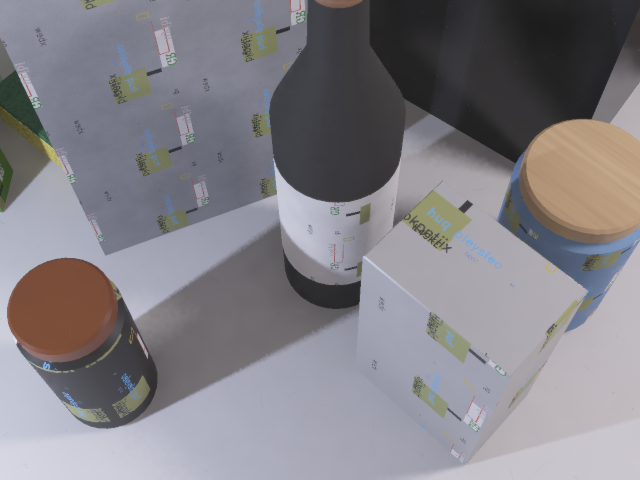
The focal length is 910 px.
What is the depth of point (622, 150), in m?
0.535
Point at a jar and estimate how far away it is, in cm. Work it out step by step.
Pixel: (83, 342)
Opposite edges: (34, 368), (132, 319)
Apparent span = √((132 − 34)² + (368 − 319)²) = 110 px
Physical span ≈ 6.2 cm
Distance from the camera = focal length × physical span / apparent span = 910 × 6.2 / 110 = 51.3 cm
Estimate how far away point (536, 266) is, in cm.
47.4
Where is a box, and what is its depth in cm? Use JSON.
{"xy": [458, 319], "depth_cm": 46.1}
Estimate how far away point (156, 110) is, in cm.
55.5
